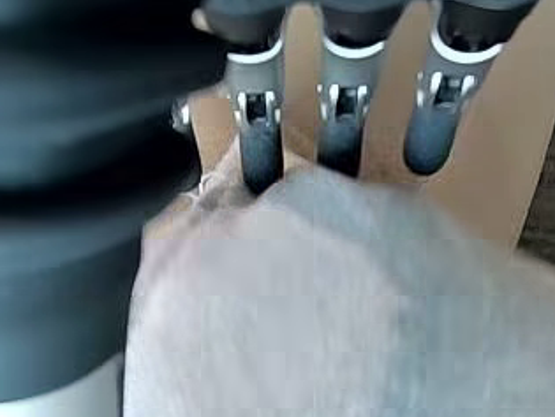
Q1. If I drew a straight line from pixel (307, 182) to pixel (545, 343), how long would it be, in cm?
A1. 5.6 centimeters

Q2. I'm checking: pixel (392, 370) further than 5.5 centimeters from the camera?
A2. yes

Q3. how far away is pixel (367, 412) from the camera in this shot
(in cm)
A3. 9.9 centimeters

